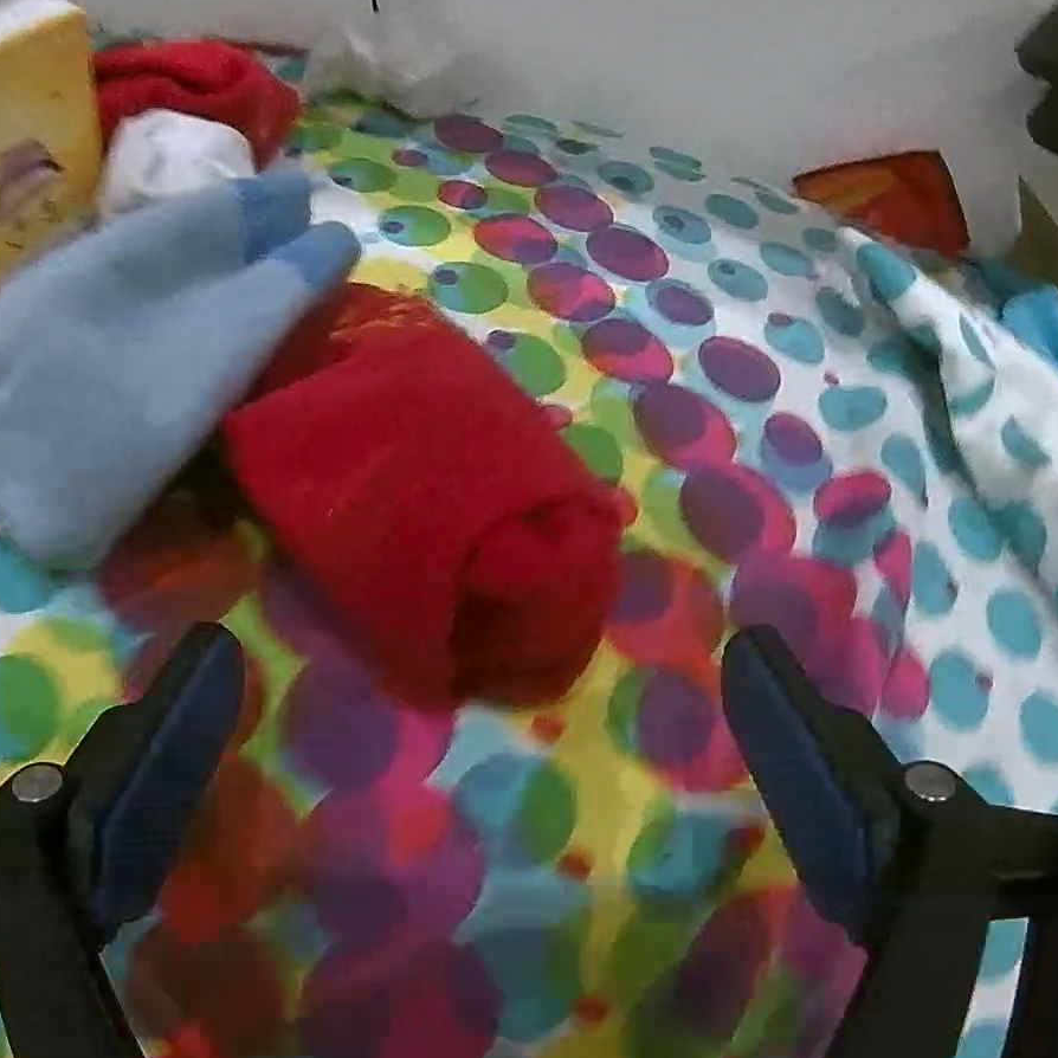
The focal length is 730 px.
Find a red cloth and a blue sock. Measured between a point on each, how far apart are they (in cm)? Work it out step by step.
Red cloth: pixel (395, 460), depth ≈ 12.6 cm
Blue sock: pixel (92, 375), depth ≈ 12.1 cm
Gap across the image ≈ 5.9 cm
Depth gap = 12.6 − 12.1 = 0.5 cm
Distance = √(gap across the image² + depth gap²) = √(5.9² + 0.5²) = 5.9 cm
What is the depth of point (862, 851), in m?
0.06
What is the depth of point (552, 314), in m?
0.22
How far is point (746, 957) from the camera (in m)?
0.10
